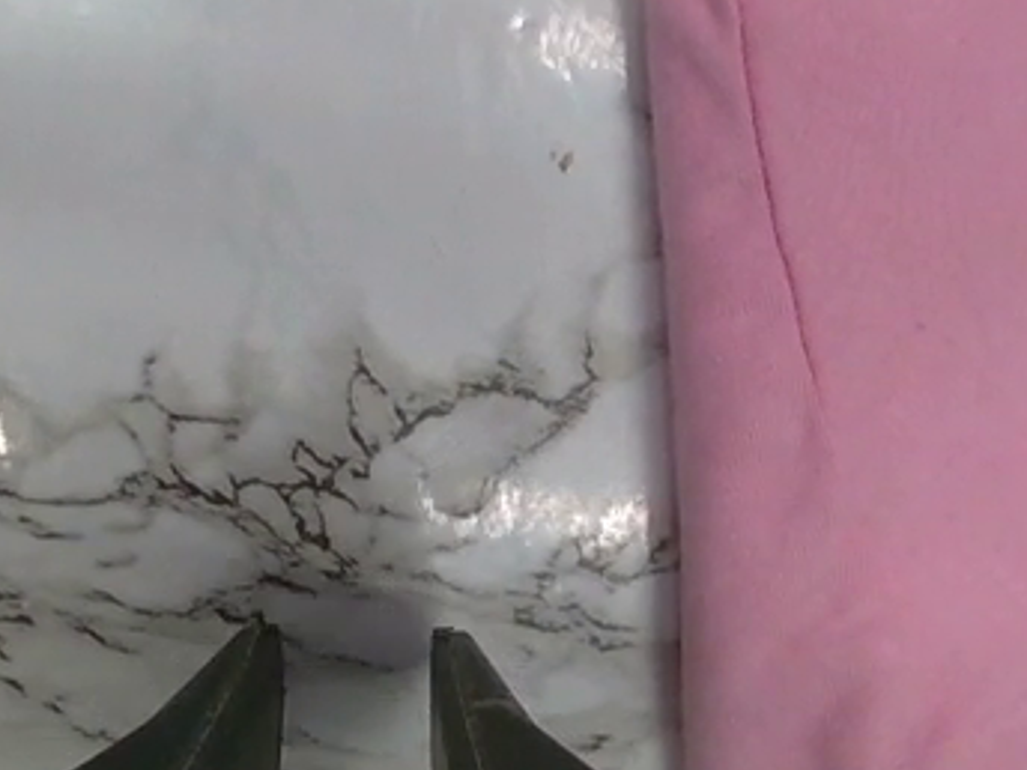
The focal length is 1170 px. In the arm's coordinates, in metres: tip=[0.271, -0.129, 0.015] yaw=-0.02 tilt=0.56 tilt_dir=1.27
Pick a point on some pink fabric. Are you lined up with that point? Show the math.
Pink fabric: at (1001, 49)
Spot straight below the gripper: (347, 644)
Error right in the image ≈ 0.080 m
Error up in the image ≈ 0.074 m
Image right, in the arm's axes = (cos(yaw), sin(yaw)) = (cos(-0.02), sin(-0.02)) = (1.000, -0.020)
Image up, in the arm's axes = (-sin(yaw), cos(yaw)) = (0.020, 1.000)
Move = error right · image right + error up · image up = 0.080 · (1.000, -0.020) + 0.074 · (0.020, 1.000) = (0.081, 0.072) m
New position = tip + move = (0.271, -0.129) + (0.081, 0.072) = (0.352, -0.057) m
Distance to move = √(0.081² + 0.072²) = 0.108 m
Lined up (within 0.02 m)? 0.108 ≥ 0.02, so no
